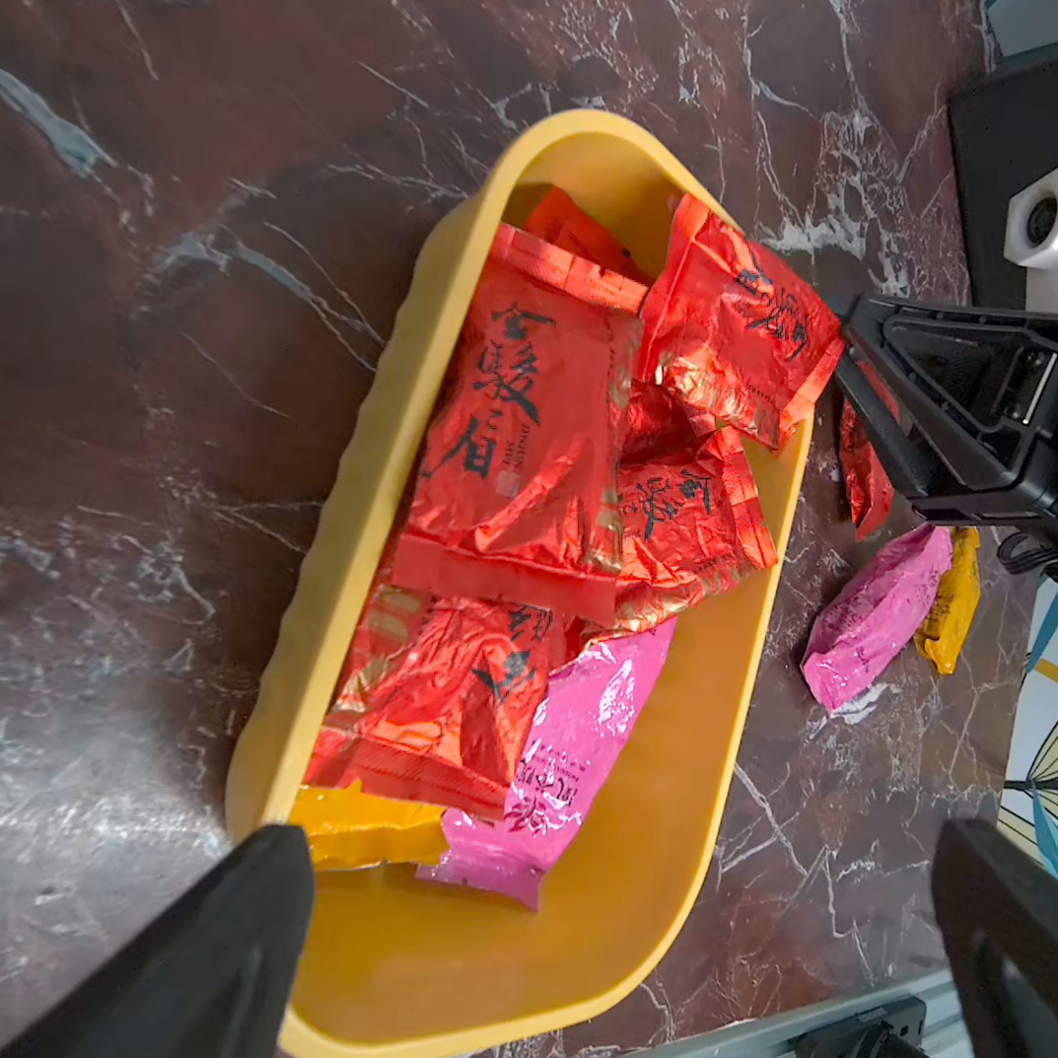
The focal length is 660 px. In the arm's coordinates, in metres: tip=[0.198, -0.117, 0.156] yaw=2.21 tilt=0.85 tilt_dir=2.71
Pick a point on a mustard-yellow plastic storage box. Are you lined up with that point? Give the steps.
Mustard-yellow plastic storage box: pixel (435, 971)
Spot straight below the gripper: (360, 678)
Error right in the image ≈ 0.024 m
Error up in the image ≈ -0.092 m
Image right, in the arm's axes = (cos(yaw), sin(yaw)) = (cos(2.21), sin(2.21)) = (-0.597, 0.803)
Image up, in the arm's axes = (-sin(yaw), cos(yaw)) = (-0.803, -0.597)
Move = error right × image right + error up × image up = 0.024 × (-0.597, 0.803) + (-0.092) × (-0.803, -0.597) = (0.060, 0.074) m
Goal = tip + move = (0.198, -0.117) + (0.060, 0.074) = (0.258, -0.043) m
Distance to move = √(0.060² + 0.074²) = 0.095 m
Lined up (within 0.02 m)? 0.095 ≥ 0.02, so no
